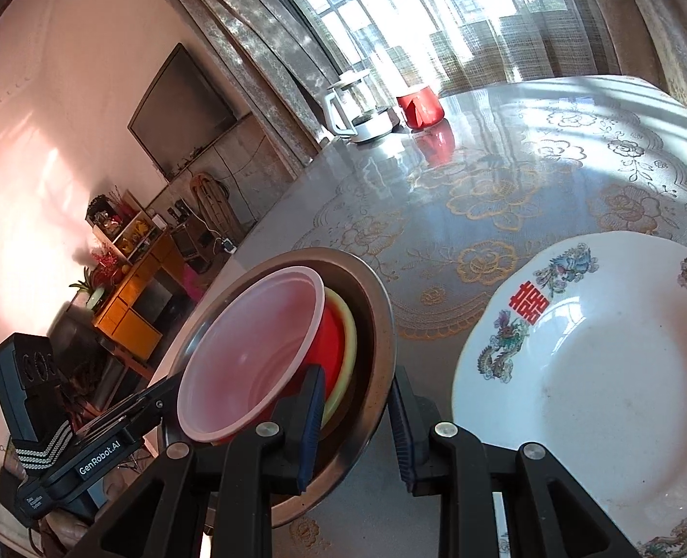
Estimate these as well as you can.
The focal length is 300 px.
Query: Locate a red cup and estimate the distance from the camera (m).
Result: (x=421, y=104), 0.517 m
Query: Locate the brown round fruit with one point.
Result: not visible
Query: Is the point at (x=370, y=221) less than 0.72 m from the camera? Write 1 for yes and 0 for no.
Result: 1
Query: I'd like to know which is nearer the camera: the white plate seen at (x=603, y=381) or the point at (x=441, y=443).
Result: the point at (x=441, y=443)
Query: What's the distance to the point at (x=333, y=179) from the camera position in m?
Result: 0.591 m
